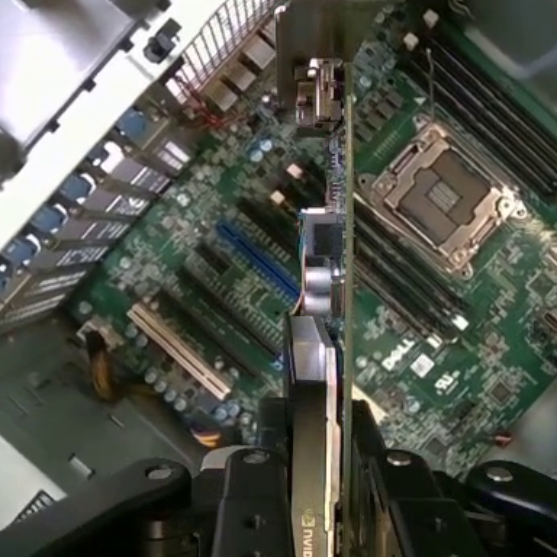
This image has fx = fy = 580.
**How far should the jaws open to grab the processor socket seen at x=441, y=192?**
approx. 81 mm

